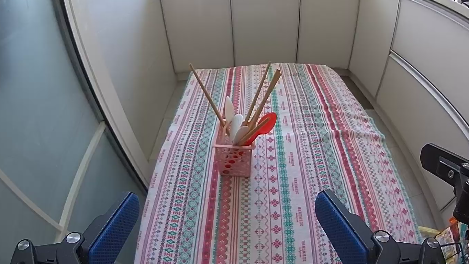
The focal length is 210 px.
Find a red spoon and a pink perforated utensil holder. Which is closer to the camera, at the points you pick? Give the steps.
Red spoon: pixel (265, 124), depth ≈ 34.3 cm
Pink perforated utensil holder: pixel (233, 160), depth ≈ 41.8 cm
Depths: 34.3 < 41.8
Closer: red spoon
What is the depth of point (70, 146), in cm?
31.0
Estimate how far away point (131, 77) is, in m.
0.77
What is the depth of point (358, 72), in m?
1.17
